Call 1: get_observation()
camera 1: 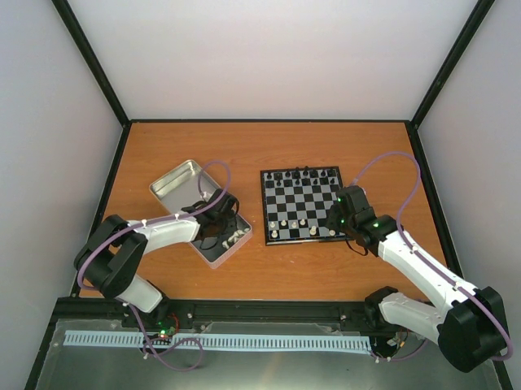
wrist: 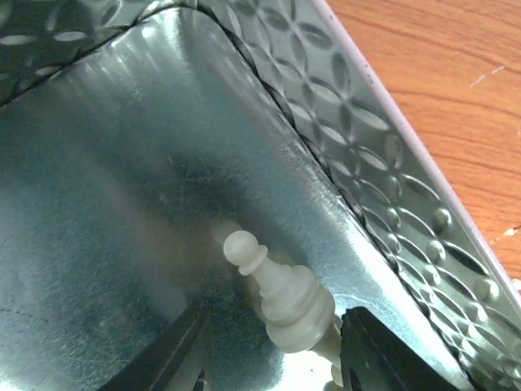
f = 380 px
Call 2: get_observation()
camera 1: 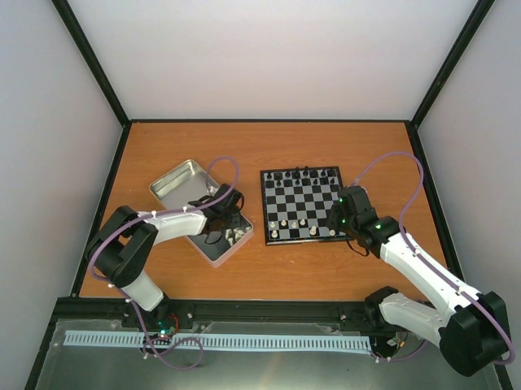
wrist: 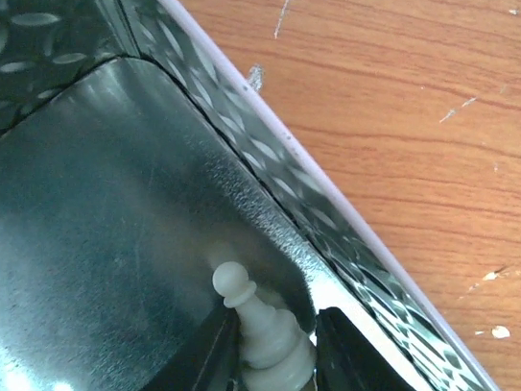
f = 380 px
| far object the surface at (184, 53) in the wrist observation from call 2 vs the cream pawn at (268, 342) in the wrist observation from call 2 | The cream pawn at (268, 342) in the wrist observation from call 2 |
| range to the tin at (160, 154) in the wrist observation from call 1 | 100 millimetres |
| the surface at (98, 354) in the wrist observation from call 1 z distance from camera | 97 millimetres |
